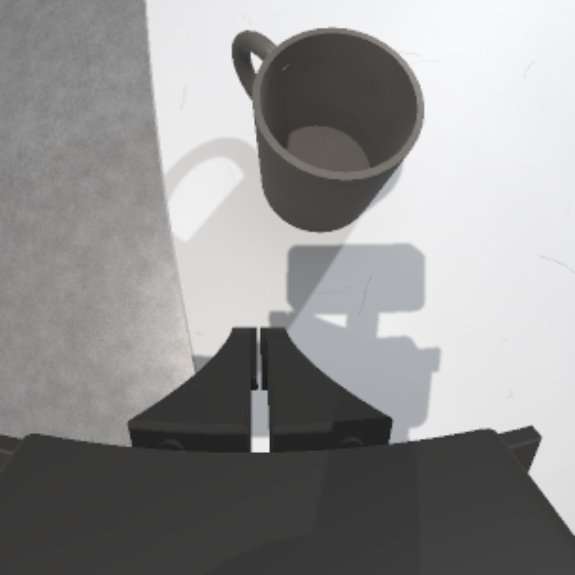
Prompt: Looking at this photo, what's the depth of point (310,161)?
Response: About 9.8 inches

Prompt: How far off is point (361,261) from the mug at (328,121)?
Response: About 3.3 inches

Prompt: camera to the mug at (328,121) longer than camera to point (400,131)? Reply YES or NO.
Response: YES

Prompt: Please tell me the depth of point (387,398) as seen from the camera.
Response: About 9.6 inches

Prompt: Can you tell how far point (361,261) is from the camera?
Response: About 9.8 inches

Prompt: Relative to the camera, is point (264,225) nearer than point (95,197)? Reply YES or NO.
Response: YES

